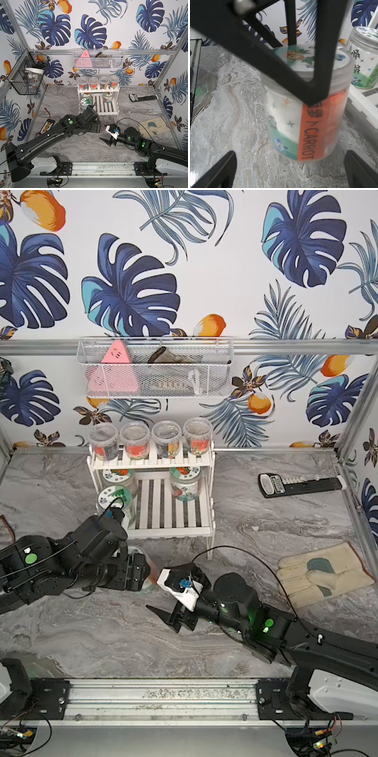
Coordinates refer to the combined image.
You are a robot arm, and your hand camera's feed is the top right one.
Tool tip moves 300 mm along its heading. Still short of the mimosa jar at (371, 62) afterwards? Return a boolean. false
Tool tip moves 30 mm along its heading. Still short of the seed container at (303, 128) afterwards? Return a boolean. false
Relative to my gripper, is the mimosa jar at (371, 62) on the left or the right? right
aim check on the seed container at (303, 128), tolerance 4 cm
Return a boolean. true
